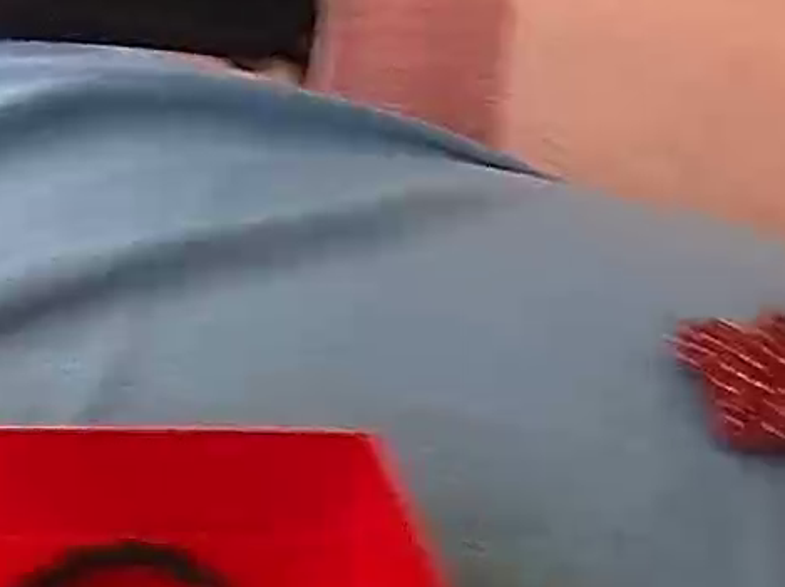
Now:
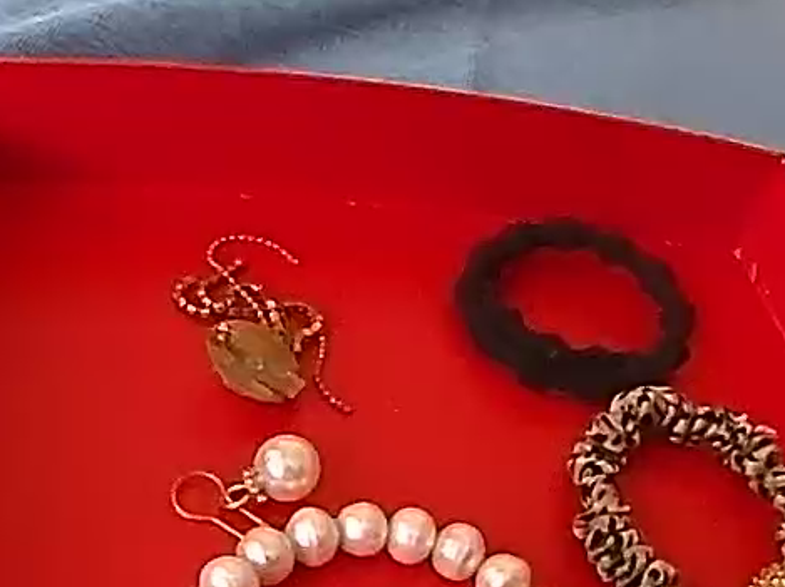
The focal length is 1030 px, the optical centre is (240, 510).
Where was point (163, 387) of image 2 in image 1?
out of view
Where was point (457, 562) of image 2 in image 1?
out of view
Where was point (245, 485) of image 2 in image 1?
out of view
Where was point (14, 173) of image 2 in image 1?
out of view
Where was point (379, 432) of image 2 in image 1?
out of view
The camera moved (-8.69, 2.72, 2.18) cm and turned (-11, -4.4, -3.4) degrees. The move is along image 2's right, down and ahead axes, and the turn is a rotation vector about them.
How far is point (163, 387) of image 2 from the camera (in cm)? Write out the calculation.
In image 1: out of view, so can't triangulate
Depth ~ 19.7 cm
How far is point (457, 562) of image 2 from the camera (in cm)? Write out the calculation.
In image 1: out of view, so can't triangulate
Depth ~ 17.2 cm
